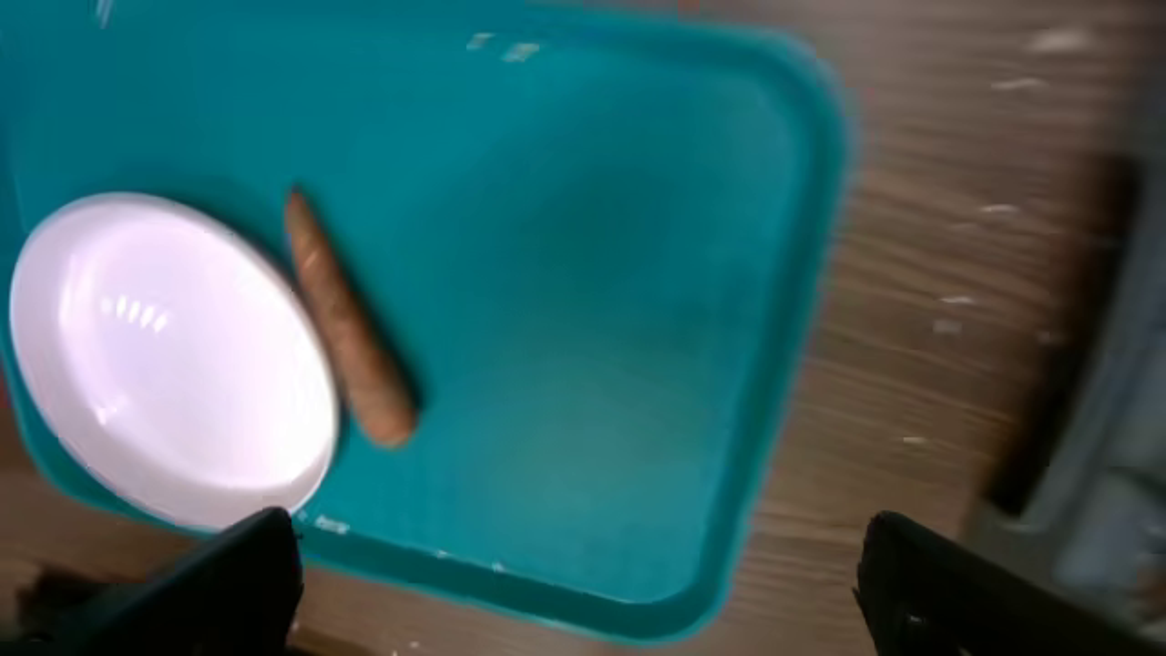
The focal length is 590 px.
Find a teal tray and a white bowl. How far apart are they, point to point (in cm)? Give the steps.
Teal tray: pixel (569, 164), depth ≈ 25.3 cm
White bowl: pixel (172, 358), depth ≈ 31.7 cm
Gap in the image plane ≈ 23.2 cm
Depth gap = 31.7 − 25.3 = 6.4 cm
Straight-line distance = √(gap in the image plane² + depth gap²) = √(23.2² + 6.4²) = 24.1 cm
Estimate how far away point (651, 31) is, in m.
0.22
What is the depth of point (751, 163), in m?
0.24
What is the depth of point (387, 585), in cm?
35.5
